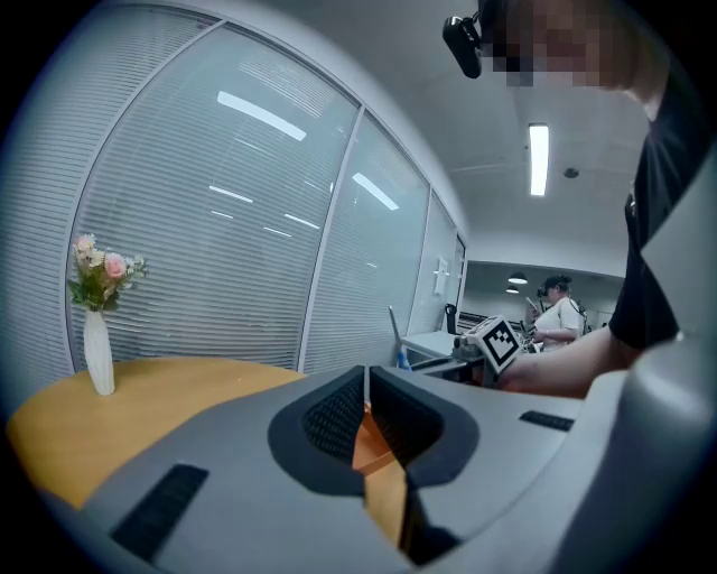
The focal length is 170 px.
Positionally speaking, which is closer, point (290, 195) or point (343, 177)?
point (290, 195)

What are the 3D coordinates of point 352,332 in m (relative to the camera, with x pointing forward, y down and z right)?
(1.073, 0.305, -0.053)

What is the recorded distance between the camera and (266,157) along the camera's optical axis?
0.573 metres

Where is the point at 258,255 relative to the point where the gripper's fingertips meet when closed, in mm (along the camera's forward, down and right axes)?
(529, -181, -435)

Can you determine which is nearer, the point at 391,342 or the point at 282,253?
the point at 282,253

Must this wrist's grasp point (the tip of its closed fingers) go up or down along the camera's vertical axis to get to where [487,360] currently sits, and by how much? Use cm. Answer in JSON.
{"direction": "down", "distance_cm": 5.5}

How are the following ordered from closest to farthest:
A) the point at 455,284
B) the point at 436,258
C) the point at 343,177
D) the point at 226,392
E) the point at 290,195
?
the point at 226,392 → the point at 290,195 → the point at 343,177 → the point at 436,258 → the point at 455,284

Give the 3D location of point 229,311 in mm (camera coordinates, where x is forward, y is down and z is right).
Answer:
(582, 104, -533)

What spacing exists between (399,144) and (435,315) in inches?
77.20

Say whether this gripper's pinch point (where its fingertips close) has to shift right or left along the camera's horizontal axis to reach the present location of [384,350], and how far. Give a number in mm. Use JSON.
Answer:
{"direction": "right", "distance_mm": 197}

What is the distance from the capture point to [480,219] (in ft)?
10.017

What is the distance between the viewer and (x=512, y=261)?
257.8 cm

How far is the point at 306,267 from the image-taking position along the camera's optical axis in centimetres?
80.2

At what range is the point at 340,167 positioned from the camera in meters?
0.833

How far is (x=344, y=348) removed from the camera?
104.1cm

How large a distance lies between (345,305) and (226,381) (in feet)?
2.311

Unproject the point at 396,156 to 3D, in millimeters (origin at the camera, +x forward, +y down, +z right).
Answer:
(1167, -1053, 289)

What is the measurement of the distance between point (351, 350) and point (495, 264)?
3.440m

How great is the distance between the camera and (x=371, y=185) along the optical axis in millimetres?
1020

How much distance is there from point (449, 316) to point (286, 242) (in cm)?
228.5

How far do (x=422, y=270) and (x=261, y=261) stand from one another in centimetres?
145.3

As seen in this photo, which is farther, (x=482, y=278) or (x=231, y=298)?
(x=482, y=278)

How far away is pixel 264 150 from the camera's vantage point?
56.1 centimetres

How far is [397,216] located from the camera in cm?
125.2

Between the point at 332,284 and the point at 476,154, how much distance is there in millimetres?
3085

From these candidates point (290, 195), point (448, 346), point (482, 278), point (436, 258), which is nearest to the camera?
point (290, 195)

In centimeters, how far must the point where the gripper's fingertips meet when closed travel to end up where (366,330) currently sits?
109.6
